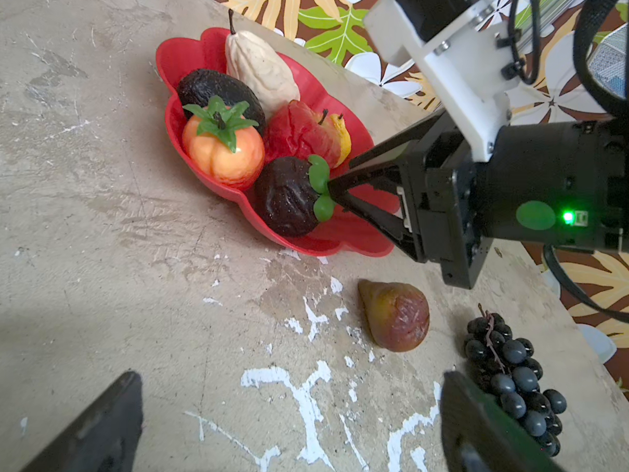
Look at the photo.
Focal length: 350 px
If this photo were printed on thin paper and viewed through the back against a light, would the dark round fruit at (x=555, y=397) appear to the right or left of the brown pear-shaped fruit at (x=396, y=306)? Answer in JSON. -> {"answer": "left"}
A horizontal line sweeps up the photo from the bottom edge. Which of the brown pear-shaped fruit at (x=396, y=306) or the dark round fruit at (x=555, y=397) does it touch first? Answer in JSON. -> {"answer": "the dark round fruit"}
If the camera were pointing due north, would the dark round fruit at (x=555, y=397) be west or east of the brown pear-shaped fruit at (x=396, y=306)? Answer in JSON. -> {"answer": "east"}
